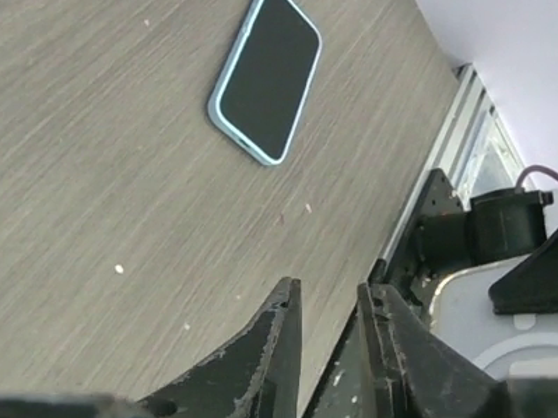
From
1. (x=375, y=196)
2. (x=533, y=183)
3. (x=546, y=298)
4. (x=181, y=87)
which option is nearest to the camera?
(x=546, y=298)

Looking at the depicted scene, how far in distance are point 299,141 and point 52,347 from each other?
0.873 feet

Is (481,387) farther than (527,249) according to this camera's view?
No

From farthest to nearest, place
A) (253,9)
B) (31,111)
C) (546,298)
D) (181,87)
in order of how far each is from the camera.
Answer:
(253,9) > (181,87) > (31,111) > (546,298)

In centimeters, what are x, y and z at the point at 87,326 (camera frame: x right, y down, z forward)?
(-11.0, 6.9, 36.7)

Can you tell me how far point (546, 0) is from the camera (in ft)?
2.278

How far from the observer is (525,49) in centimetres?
74.8

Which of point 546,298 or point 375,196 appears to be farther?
point 375,196

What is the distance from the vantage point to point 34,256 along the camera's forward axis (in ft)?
1.158

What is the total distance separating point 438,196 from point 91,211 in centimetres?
40.5

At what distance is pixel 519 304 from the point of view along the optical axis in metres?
0.217

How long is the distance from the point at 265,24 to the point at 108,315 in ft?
0.885

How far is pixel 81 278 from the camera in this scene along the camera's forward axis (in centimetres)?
37.0

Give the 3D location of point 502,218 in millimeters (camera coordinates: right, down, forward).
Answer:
(202, 9, 526)

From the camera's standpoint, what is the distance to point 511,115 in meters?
0.825

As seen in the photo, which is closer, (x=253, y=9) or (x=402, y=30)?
(x=253, y=9)

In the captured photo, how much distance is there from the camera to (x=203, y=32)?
1.548 ft

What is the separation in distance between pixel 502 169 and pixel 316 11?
402mm

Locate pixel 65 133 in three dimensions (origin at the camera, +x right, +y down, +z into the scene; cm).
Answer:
(-12.7, -4.5, 37.9)

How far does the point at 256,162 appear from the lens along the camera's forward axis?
488 mm

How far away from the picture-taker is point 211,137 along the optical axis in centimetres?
45.9

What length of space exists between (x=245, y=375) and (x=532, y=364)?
0.491 feet

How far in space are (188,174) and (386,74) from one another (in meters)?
0.307
